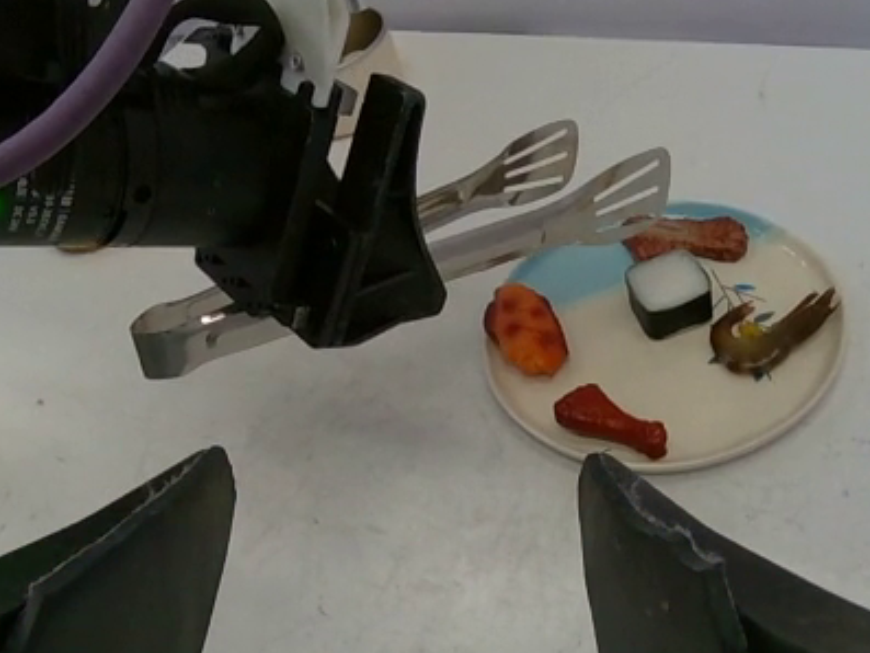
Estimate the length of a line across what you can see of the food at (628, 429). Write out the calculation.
True size ≈ 6.1 cm
Opposite edges: (563, 397), (667, 449)
Apparent size = √((667 - 563)² + (449 - 397)²) = 116 px
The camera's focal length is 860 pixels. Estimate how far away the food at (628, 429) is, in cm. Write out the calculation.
Depth = focal length × true size / apparent size = 860 × 6.1 / 116 = 45.2 cm
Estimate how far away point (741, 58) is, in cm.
67.4
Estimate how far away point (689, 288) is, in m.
0.487
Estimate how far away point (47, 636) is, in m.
0.081
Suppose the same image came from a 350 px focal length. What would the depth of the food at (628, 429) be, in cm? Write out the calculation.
Depth = focal length × true size / apparent size = 350 × 6.1 / 116 = 18.4 cm
